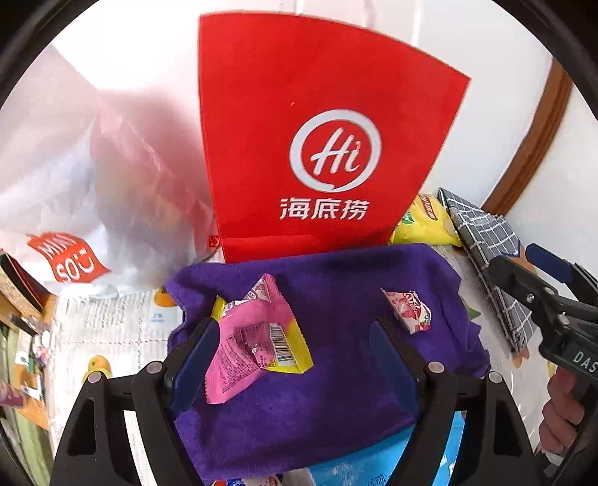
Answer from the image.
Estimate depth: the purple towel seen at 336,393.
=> 19.9 centimeters or so.
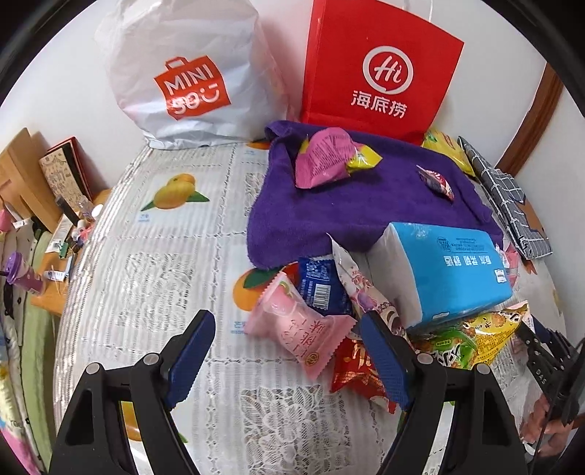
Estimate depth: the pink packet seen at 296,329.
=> 14.3 centimeters or so.
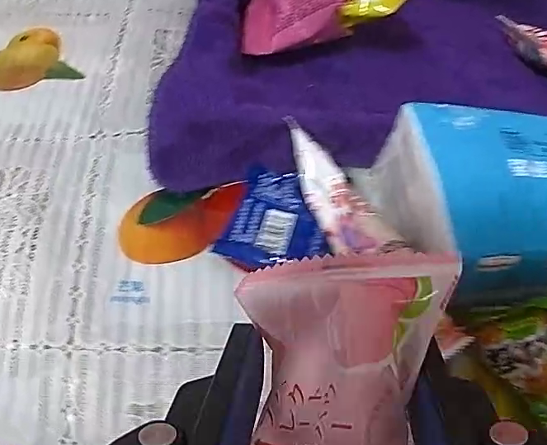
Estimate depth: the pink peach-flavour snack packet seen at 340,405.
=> 9.2 centimeters or so.
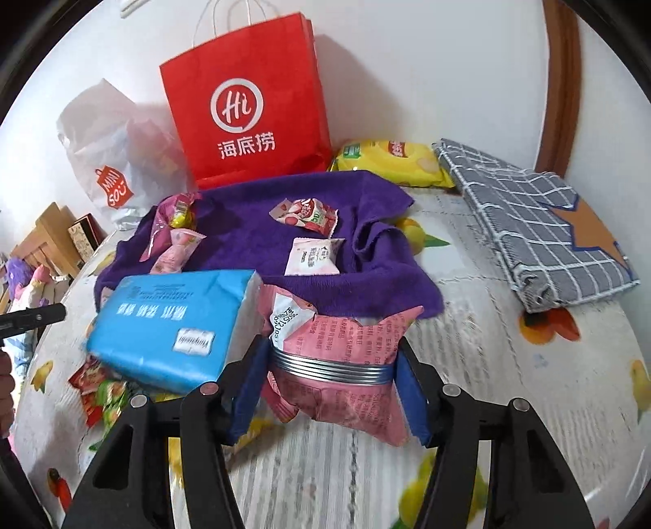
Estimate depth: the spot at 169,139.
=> 33.9 centimeters or so.
